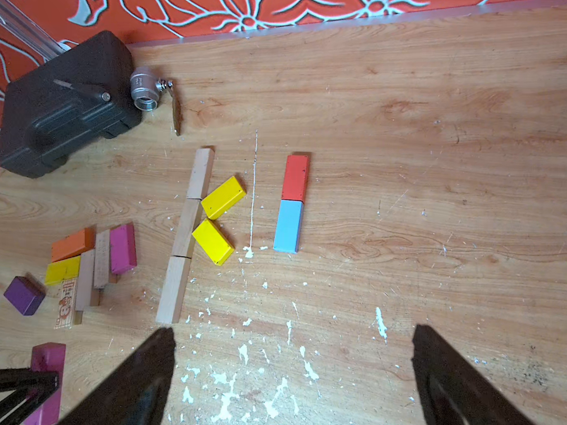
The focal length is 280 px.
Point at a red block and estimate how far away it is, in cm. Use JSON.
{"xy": [295, 177], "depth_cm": 37.7}
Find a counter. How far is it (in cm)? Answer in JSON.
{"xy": [464, 199], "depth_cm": 32.9}
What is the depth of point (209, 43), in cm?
54.0
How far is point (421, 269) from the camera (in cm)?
31.4
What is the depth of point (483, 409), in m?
0.062
